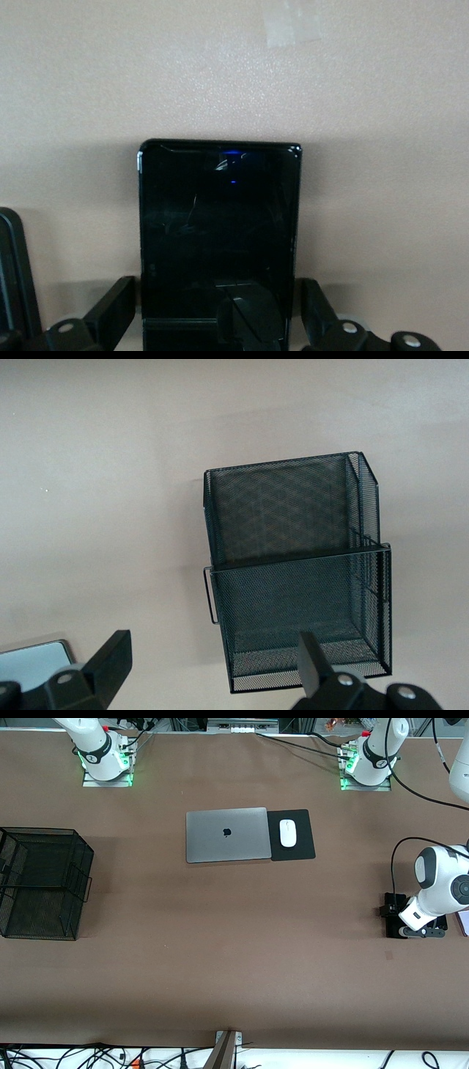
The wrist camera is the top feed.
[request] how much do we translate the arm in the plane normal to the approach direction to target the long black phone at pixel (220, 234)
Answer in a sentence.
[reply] Move 3 mm to the right and 40 mm up.
